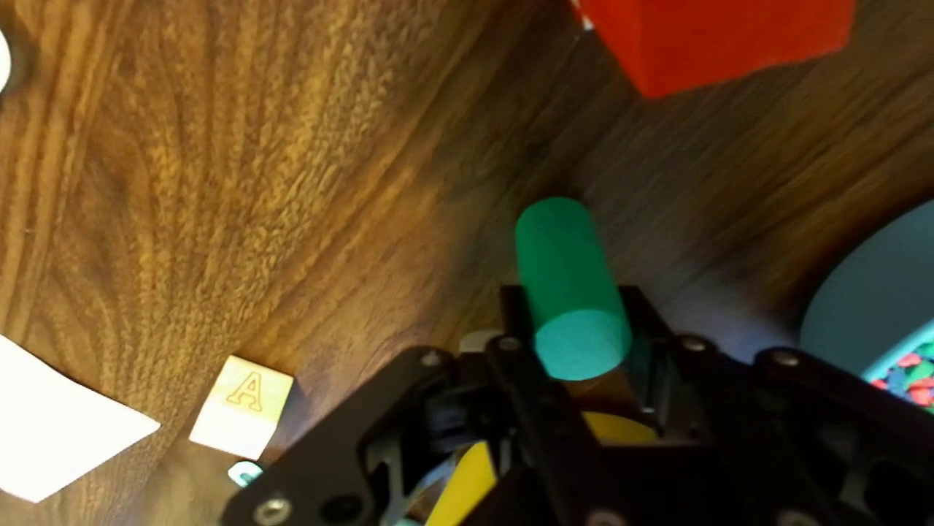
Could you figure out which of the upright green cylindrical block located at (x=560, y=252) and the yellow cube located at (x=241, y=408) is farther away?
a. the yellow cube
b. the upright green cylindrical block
a.
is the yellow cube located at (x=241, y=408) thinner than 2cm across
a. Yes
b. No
b.
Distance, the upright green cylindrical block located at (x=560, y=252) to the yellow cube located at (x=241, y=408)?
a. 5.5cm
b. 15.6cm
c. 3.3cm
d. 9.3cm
b.
